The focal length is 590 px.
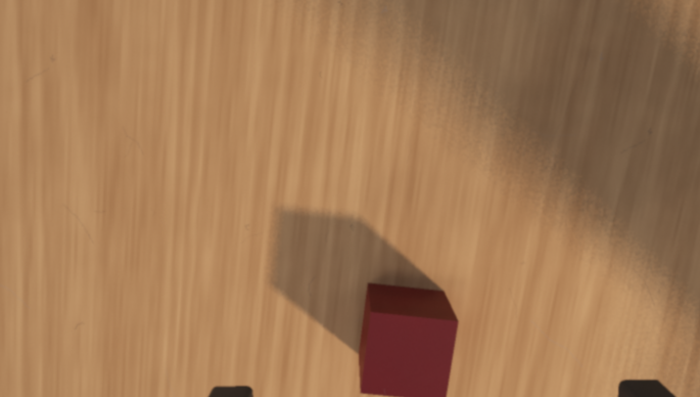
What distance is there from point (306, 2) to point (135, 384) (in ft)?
0.56

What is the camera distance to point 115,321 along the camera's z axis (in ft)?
0.80

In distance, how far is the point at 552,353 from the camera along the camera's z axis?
248 millimetres

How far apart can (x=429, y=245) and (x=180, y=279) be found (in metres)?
0.10

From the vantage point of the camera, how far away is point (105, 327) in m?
0.24

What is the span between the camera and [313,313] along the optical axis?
24.4 cm

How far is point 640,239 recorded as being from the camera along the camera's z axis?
23.9cm

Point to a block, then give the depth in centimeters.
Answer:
(407,343), 21.2 centimeters

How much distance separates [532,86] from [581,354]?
0.378 ft

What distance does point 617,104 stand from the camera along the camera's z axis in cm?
22.8

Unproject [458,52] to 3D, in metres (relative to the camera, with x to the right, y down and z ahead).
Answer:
(0.041, -0.056, 0.224)

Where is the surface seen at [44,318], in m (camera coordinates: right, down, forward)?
(-0.126, 0.050, 0.243)

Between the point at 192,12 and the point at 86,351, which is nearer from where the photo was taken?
the point at 192,12

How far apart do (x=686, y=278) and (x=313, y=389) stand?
0.16m

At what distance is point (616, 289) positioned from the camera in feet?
0.80

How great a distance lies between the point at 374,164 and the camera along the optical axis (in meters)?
0.23
